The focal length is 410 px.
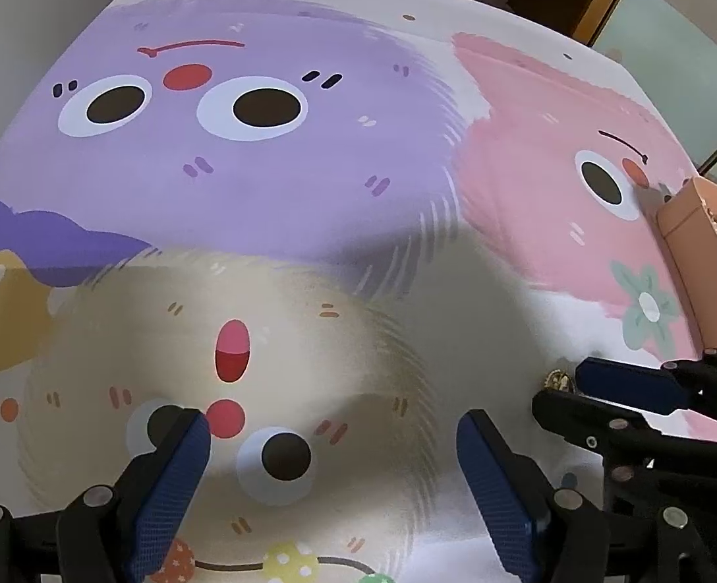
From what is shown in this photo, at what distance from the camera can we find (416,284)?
7.29 inches

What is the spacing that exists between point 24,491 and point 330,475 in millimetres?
128

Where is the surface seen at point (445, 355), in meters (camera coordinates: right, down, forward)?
(0.038, 0.027, 0.172)

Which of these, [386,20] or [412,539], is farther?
[386,20]

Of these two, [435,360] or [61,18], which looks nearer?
[435,360]

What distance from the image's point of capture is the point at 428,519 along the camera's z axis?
0.138m

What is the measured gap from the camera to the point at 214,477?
130mm

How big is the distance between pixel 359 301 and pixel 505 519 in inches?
4.46

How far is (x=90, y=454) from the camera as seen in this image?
12.2 centimetres

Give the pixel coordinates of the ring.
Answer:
(559, 379)

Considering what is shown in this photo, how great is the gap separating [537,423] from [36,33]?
122.1 centimetres

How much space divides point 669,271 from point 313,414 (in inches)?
10.93

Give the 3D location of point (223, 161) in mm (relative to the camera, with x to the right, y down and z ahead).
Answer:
(-70, -69, 198)

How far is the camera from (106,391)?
0.134 m

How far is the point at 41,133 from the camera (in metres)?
0.188

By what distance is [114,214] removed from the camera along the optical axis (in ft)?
0.561

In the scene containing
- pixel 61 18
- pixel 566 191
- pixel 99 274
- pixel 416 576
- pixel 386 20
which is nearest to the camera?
pixel 416 576

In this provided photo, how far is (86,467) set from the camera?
0.119 metres
